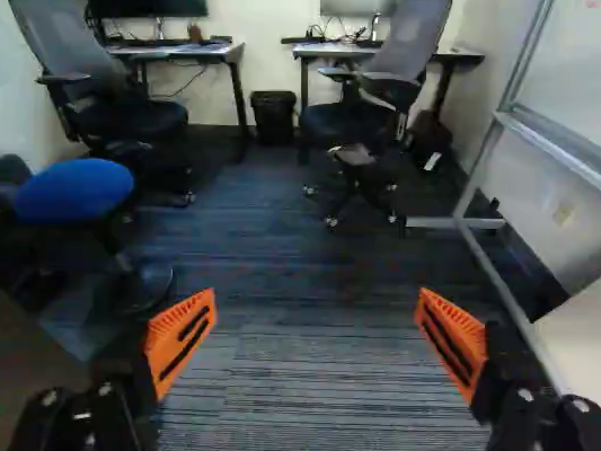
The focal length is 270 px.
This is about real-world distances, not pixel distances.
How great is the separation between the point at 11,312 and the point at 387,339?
41.29 inches

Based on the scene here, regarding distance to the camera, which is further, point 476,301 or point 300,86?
point 300,86

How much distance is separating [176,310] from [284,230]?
4.644 ft

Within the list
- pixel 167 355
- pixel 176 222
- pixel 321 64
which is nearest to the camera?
pixel 167 355

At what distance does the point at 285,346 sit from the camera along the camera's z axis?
102.0 centimetres

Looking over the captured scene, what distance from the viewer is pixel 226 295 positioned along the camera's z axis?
121.3 cm

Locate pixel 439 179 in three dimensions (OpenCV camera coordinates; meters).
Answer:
(1.035, -0.340, 1.991)

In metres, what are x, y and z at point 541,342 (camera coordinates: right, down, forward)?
(0.898, 0.435, 0.943)

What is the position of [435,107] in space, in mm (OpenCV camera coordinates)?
(1148, -999, 2280)

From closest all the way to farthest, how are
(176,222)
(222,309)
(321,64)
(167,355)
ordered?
(167,355) → (222,309) → (176,222) → (321,64)

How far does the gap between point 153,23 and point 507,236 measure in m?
2.863

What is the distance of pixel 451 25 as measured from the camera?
2041 millimetres

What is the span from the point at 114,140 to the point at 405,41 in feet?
5.097

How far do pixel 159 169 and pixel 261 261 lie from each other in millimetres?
1221

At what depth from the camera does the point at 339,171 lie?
6.855ft

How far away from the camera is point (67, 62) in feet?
4.543

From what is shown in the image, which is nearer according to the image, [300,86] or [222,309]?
[222,309]

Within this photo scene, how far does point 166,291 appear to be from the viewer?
45.45 inches

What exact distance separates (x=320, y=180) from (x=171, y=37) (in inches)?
65.34

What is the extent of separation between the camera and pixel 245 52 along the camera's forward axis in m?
2.234

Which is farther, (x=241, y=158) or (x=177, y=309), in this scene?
(x=241, y=158)

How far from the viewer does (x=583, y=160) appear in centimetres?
72.8

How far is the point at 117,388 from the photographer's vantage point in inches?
4.08
